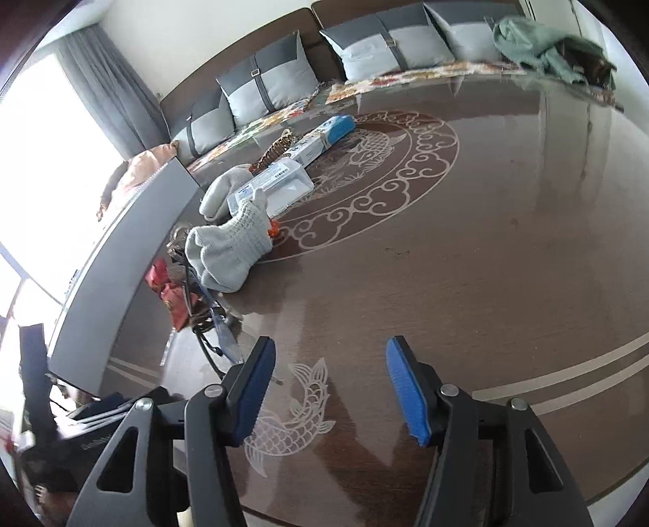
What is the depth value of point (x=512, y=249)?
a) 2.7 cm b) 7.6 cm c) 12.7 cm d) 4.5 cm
c
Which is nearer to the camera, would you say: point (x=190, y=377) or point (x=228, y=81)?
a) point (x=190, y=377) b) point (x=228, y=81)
a
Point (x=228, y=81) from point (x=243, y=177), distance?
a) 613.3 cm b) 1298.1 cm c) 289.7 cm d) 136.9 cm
d
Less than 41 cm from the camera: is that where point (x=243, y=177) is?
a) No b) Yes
b
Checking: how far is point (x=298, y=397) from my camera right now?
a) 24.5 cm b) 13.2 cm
b
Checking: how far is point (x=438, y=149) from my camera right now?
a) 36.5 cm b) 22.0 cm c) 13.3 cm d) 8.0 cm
b
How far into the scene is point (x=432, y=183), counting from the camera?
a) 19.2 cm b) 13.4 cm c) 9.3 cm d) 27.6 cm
a
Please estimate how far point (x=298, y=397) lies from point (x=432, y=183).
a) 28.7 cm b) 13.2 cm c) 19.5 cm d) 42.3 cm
c
